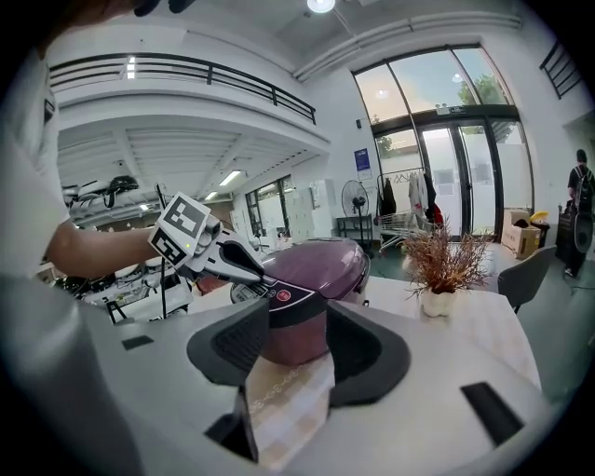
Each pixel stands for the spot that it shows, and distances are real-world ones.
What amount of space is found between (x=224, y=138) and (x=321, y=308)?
3.058 m

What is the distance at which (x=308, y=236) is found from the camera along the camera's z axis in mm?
3710

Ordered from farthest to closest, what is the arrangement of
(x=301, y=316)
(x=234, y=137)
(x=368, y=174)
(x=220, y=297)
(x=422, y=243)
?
(x=368, y=174) > (x=234, y=137) > (x=220, y=297) > (x=422, y=243) > (x=301, y=316)

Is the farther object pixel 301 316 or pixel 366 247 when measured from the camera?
pixel 366 247

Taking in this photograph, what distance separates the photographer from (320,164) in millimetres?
3351

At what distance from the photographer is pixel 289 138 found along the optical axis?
219.4 cm

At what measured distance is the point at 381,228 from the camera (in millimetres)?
2713

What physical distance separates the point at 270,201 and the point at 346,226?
10.485 feet

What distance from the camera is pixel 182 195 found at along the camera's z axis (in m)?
0.173

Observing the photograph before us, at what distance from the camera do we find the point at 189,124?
1160mm

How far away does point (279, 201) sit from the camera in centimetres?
498.2

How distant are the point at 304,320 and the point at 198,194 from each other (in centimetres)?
613.5

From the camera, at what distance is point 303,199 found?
3514 millimetres

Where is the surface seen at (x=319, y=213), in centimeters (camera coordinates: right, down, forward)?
(52.9, -57.3, 327.5)

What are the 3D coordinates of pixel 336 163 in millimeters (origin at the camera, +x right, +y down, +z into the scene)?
(939, -1788, 3074)

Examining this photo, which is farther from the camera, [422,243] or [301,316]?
[422,243]

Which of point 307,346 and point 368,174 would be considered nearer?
point 307,346

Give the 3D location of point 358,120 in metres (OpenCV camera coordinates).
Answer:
(1.316, -2.547, 2.372)

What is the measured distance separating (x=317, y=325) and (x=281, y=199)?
4.968 m

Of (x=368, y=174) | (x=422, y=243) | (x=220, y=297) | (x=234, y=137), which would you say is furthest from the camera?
(x=368, y=174)

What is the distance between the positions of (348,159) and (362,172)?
0.461m

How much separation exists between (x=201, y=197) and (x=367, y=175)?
18.649 ft

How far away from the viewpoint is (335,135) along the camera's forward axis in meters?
2.881
